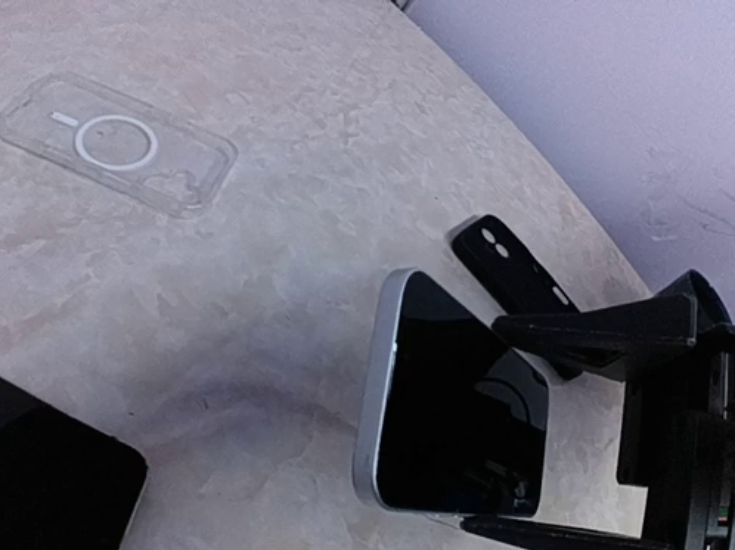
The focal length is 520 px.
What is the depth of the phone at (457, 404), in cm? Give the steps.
Actual size ≈ 6.9 cm
Edge pixels: (440, 515), (472, 313)
Size in pixels = √((472 − 440)² + (515 − 313)²) = 205 px
Depth = focal length × actual size / size in pixels = 520 × 6.9 / 205 = 17.5 cm
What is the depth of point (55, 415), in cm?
18.3
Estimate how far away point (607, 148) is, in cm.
64.2
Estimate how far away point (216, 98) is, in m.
0.341
